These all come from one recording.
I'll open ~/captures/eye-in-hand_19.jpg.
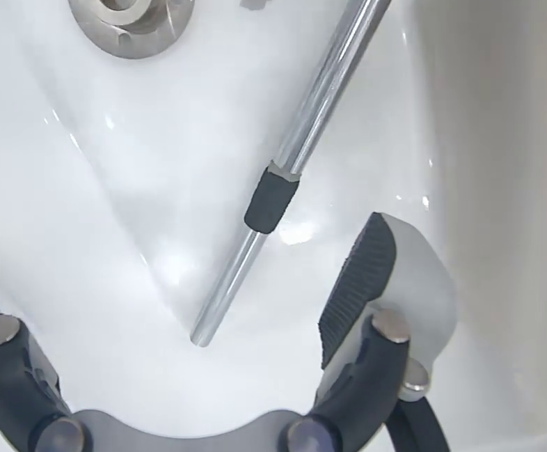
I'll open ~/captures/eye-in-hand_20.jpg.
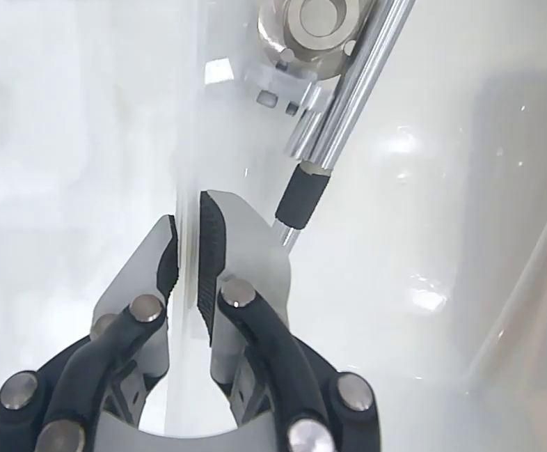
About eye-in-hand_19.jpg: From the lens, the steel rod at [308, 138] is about 164 millimeters away.
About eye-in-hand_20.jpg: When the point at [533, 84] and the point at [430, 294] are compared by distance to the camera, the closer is the point at [533, 84].
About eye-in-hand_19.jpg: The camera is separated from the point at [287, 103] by 167 millimeters.
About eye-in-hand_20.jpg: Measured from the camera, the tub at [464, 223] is 234 millimeters away.
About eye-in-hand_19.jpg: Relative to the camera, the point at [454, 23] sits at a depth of 158 millimeters.
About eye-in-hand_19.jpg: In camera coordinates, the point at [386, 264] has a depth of 92 millimeters.
